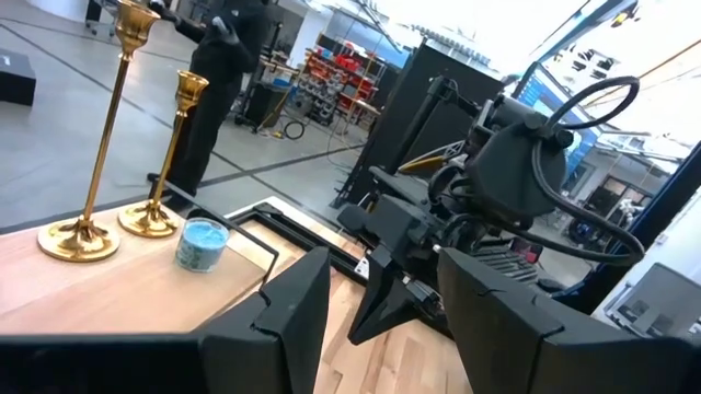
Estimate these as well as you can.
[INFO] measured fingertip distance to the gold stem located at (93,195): 362mm
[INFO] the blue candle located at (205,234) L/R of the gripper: left
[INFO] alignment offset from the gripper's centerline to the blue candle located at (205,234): 187mm to the left, 126mm down
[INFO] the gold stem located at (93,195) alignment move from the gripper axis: 271mm to the left, 59mm down
